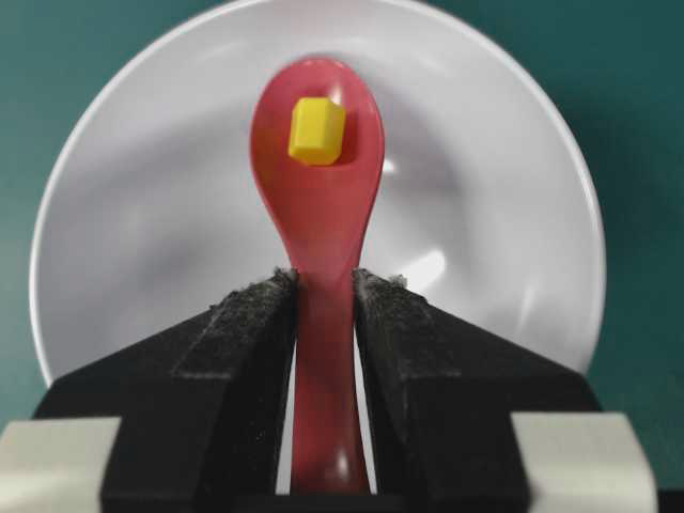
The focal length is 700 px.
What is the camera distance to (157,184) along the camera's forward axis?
0.723 feet

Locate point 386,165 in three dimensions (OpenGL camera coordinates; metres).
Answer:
(0.017, 0.035, -0.237)

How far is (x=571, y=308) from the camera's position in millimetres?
179

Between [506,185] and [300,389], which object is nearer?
[300,389]

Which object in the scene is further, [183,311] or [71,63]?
[71,63]

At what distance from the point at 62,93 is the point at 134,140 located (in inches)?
3.48

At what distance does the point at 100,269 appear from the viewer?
0.208 m

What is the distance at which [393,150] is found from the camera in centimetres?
23.2

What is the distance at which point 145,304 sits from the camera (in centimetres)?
21.9

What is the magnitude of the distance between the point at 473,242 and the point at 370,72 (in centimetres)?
6.3

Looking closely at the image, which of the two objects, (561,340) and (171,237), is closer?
(561,340)

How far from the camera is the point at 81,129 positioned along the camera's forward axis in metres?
0.199

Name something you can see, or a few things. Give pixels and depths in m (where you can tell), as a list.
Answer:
- white bowl (161,246): 0.224 m
- pink-red spoon (319,160)
- yellow hexagonal prism block (317,130)

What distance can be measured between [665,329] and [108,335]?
0.593ft

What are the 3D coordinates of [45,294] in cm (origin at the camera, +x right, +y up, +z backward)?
(-8.2, -0.8, -19.4)

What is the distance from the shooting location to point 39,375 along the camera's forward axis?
263 millimetres

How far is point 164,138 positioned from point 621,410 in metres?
0.174

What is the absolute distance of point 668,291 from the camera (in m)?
0.236
